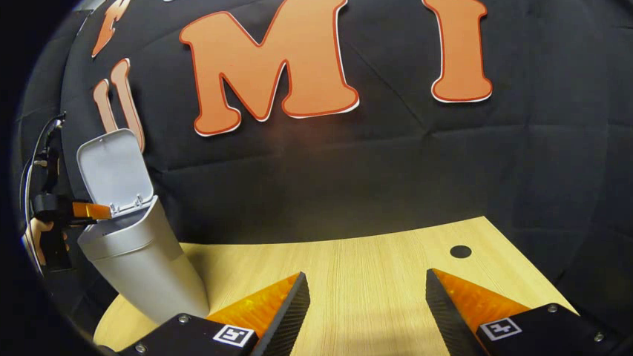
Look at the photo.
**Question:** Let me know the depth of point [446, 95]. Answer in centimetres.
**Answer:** 46.8 centimetres

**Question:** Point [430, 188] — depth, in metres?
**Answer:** 0.587 metres

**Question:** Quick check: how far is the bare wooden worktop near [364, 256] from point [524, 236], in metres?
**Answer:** 0.652 metres

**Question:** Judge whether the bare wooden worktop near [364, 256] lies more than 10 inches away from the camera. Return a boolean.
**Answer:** True

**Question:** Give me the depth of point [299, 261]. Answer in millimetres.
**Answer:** 641 millimetres

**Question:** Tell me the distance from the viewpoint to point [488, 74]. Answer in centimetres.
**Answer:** 42.5 centimetres

